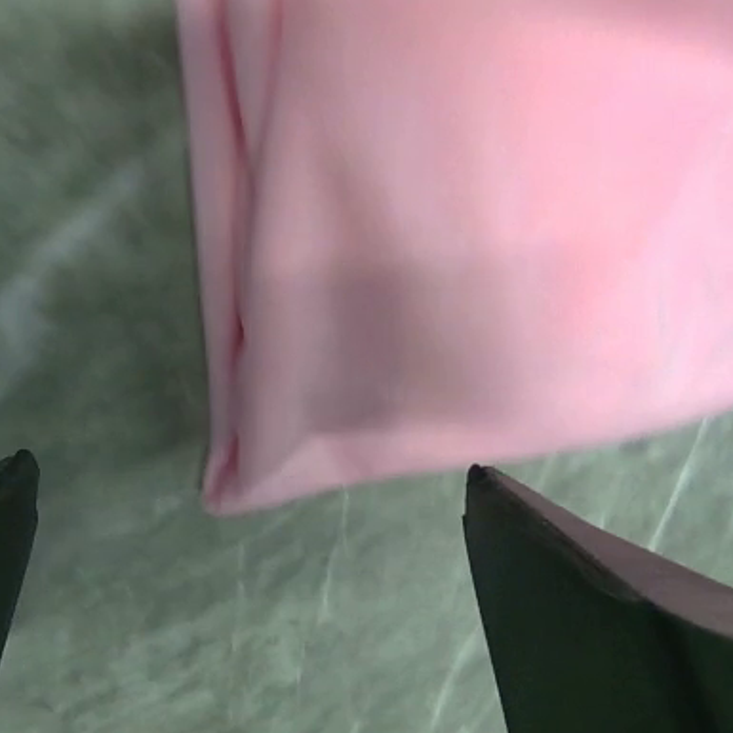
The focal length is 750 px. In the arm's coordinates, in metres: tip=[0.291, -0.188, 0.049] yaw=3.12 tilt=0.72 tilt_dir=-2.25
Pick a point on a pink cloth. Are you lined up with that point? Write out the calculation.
Pink cloth: at (530, 214)
Where the gripper would land, going straight down: (180, 414)
Gap right in the image ≈ 0.074 m
Gap up in the image ≈ 0.049 m
Image right, in the arm's axes = (cos(yaw), sin(yaw)) = (cos(3.12), sin(3.12)) = (-1.000, 0.022)
Image up, in the arm's axes = (-sin(yaw), cos(yaw)) = (-0.022, -1.000)
Move = gap right × image right + gap up × image up = 0.074 × (-1.000, 0.022) + 0.049 × (-0.022, -1.000) = (-0.075, -0.047) m
Goal = tip + move = (0.291, -0.188) + (-0.075, -0.047) = (0.216, -0.235) m
Length of the move = √((-0.075)² + (-0.047)²) = 0.089 m
Lined up (within 0.02 m)? 0.089 ≥ 0.02, so no
